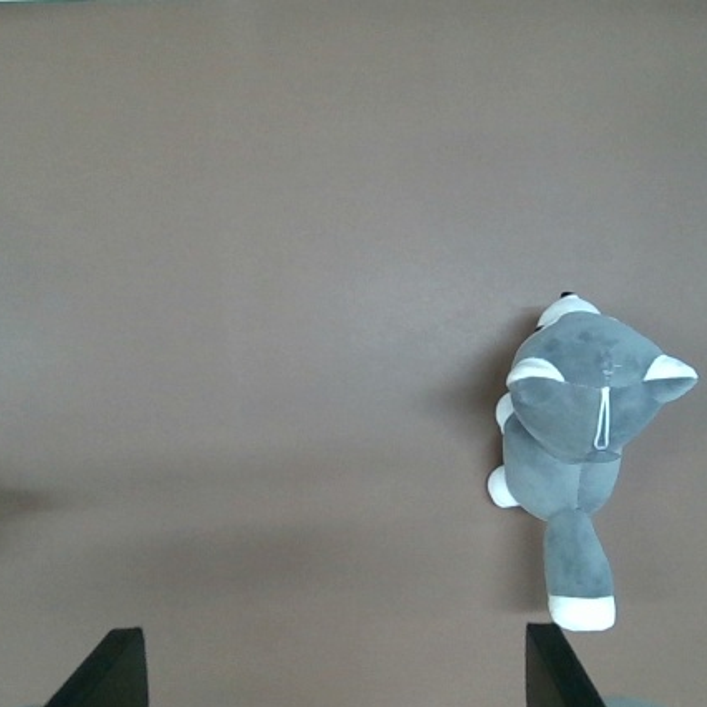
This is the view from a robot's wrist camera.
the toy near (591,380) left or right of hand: right
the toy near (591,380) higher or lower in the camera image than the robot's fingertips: higher
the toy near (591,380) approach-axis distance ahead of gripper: 30 centimetres
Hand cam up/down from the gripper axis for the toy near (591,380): up
